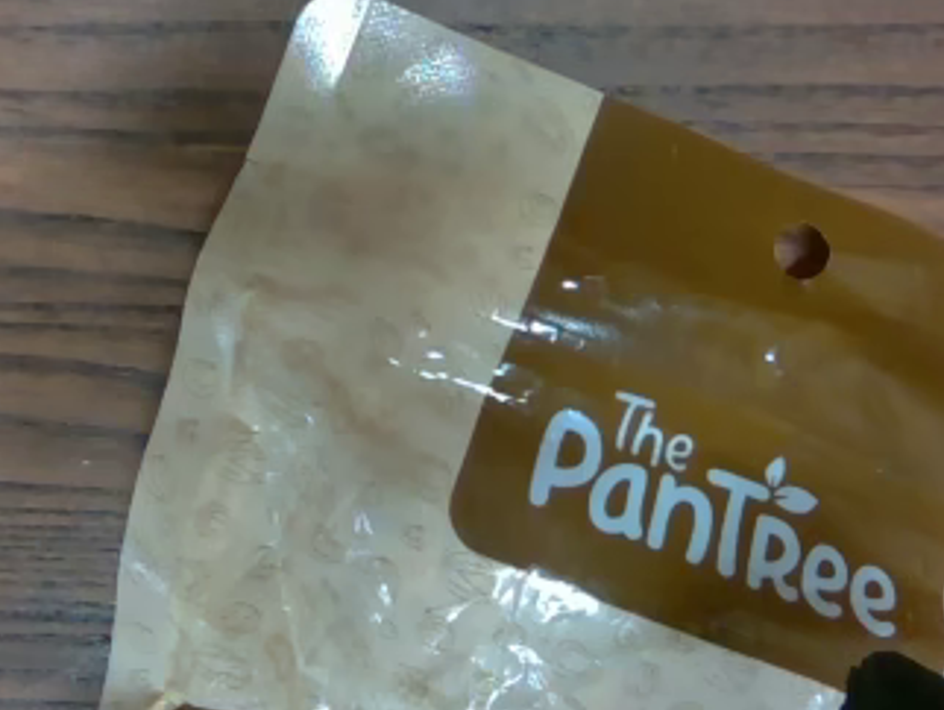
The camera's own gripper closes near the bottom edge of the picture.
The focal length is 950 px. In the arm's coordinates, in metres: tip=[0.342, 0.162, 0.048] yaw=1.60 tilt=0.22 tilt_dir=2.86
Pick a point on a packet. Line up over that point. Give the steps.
Packet: pixel (579, 473)
Spot straight below the gripper: (374, 560)
Error right in the picture ≈ 0.026 m
Error up in the picture ≈ 0.011 m
Picture right, in the arm's axes = (cos(yaw), sin(yaw)) = (cos(1.60), sin(1.60)) = (-0.029, 1.000)
Picture up, in the arm's axes = (-sin(yaw), cos(yaw)) = (-1.000, -0.029)
Move = error right × picture right + error up × picture up = 0.026 × (-0.029, 1.000) + 0.011 × (-1.000, -0.029) = (-0.012, 0.026) m
Goal = tip + move = (0.342, 0.162) + (-0.012, 0.026) = (0.330, 0.188) m
Length of the move = √((-0.012)² + 0.026²) = 0.029 m
Lined up to begin with (within 0.02 m)? 0.029 ≥ 0.02, so no
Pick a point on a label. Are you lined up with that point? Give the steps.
Label: pixel (740, 429)
Spot straight below the gripper: (374, 560)
Error right in the picture ≈ 0.049 m
Error up in the picture ≈ 0.016 m
Picture right, in the arm's axes = (cos(yaw), sin(yaw)) = (cos(1.60), sin(1.60)) = (-0.029, 1.000)
Picture up, in the arm's axes = (-sin(yaw), cos(yaw)) = (-1.000, -0.029)
Move = error right × picture right + error up × picture up = 0.049 × (-0.029, 1.000) + 0.016 × (-1.000, -0.029) = (-0.017, 0.049) m
Goal = tip + move = (0.342, 0.162) + (-0.017, 0.049) = (0.325, 0.211) m
Length of the move = √((-0.017)² + 0.049²) = 0.052 m
Lined up (within 0.02 m)? 0.052 ≥ 0.02, so no
